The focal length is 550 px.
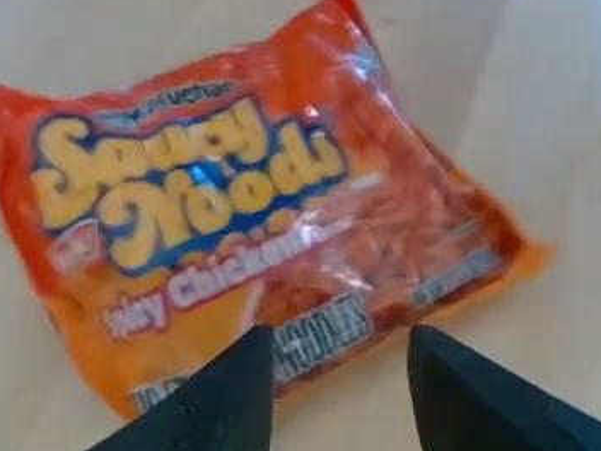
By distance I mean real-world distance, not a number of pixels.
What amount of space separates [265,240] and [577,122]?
16.1cm

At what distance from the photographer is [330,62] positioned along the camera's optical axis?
0.201m

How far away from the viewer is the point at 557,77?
262 millimetres

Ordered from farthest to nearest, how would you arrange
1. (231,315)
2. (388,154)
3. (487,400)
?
(388,154), (231,315), (487,400)

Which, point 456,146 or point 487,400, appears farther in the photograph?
point 456,146

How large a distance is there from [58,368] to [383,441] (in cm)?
10.9

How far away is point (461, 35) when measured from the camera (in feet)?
0.908

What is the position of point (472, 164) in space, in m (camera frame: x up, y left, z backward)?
(0.025, -0.071, -0.231)

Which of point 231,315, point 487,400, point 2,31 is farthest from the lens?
point 2,31

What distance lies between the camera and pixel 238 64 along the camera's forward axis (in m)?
0.195

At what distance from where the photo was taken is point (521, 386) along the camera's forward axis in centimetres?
7.7

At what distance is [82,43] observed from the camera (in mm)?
268

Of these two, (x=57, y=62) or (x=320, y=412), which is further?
(x=57, y=62)

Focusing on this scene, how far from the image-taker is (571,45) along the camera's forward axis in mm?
274

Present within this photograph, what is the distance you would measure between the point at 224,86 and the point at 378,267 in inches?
3.14

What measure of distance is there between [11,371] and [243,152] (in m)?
0.106

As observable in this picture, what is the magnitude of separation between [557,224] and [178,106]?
5.87 inches

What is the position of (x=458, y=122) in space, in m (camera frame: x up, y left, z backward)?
(0.045, -0.069, -0.245)

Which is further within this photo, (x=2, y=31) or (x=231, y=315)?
(x=2, y=31)

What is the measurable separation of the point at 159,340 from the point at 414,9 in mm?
215

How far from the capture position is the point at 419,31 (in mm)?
278

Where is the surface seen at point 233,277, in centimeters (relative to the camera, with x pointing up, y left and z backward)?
(-1.6, 2.0, -16.6)

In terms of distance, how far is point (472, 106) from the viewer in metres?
0.250
